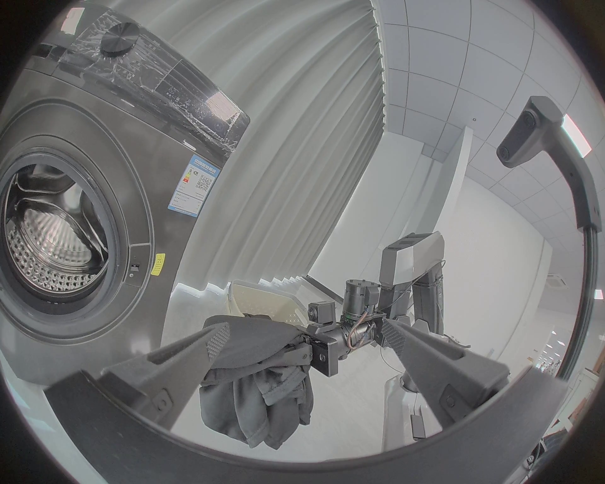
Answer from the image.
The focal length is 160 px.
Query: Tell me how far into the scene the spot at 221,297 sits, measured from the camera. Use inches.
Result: approximately 40.6 inches
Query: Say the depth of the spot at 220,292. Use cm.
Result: approximately 107.3 centimeters
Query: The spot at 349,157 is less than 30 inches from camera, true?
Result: no
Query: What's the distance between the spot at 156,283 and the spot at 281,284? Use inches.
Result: approximately 64.0 inches
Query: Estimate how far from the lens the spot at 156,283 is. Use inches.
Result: approximately 11.0 inches
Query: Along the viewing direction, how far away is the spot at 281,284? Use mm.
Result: approximately 1850 millimeters
